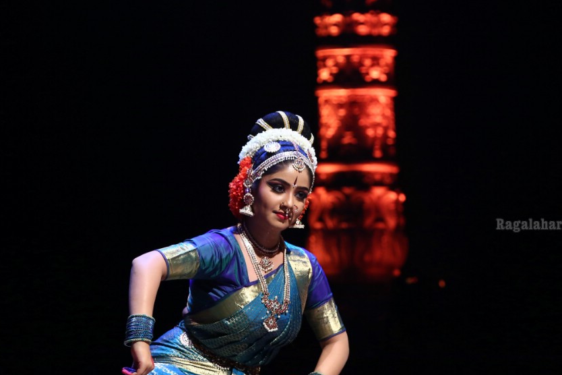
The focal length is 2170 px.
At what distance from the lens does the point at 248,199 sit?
6.81m

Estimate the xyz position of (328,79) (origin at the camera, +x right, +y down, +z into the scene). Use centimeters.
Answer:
(21, -48, 961)

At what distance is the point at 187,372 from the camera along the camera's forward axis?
658cm

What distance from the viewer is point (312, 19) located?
960 centimetres

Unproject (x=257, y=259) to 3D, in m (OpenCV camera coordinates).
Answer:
(-0.07, 0.22, 6.75)

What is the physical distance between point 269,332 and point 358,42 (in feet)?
10.3

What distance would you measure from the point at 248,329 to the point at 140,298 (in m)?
0.45

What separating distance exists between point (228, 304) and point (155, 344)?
1.01ft

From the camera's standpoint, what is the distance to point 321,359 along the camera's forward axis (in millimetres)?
6981

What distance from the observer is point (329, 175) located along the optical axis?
9.69 meters

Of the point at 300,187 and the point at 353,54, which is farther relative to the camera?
the point at 353,54

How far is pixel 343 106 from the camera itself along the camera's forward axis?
9622 millimetres

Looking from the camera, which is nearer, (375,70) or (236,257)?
(236,257)

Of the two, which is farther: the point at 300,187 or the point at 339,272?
the point at 339,272

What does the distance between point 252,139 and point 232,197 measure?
20 centimetres

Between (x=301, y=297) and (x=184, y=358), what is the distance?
19.8 inches

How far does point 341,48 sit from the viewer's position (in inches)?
376

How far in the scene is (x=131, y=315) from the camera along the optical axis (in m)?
6.23

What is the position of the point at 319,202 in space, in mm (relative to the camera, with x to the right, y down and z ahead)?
(170, 65, 9673)

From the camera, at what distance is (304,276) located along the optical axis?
22.7 feet

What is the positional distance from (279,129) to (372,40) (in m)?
2.71
